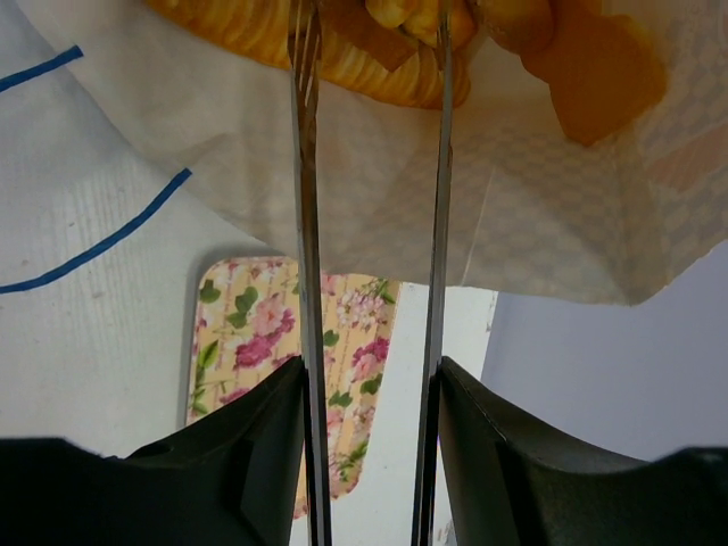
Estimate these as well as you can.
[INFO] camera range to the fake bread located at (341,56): 29.9cm
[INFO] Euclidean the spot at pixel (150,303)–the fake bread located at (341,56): 21.7cm
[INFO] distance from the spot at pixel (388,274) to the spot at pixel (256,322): 18.0cm
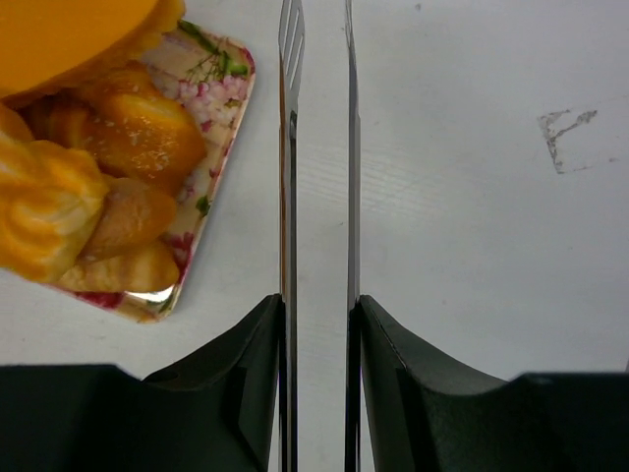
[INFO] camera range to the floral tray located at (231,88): 27.4cm
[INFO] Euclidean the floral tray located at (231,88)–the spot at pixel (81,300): 19.2cm
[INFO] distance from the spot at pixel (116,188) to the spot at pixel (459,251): 22.5cm
